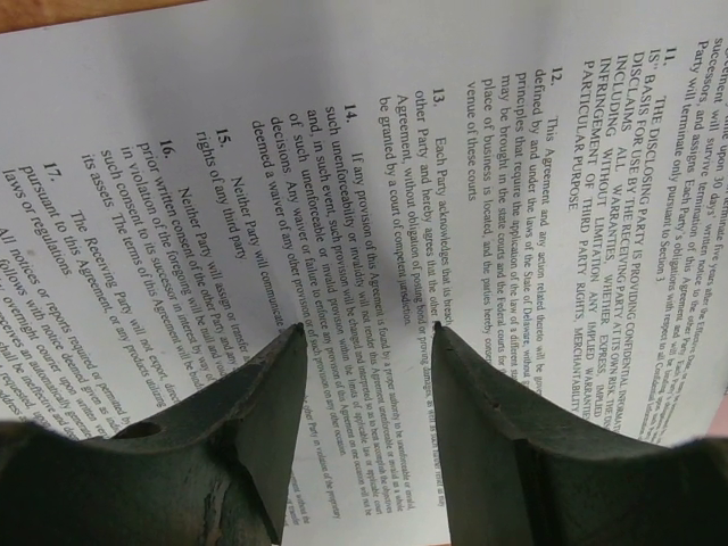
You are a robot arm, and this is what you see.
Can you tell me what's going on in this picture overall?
A white sheet of paper covered in printed legal clauses fills most of the view, with its text running sideways. Two dark gripper fingers reach in from the bottom, and a bit of an orange-brown surface shows at the top left corner.
Given 69 millimetres, is point 276,134 nearer the camera than that?
Nope.
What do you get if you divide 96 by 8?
12
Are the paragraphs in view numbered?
Yes, they are numbered.
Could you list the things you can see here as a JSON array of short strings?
["printed paper document", "black gripper fingers", "orange-brown surface"]
Distance of point 17,116 from the lens?
About 107 millimetres.
Tell me which of point 341,513 and the files near 223,124 sits nearer to the lens.
The files near 223,124.
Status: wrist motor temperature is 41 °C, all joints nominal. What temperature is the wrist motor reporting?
41 °C
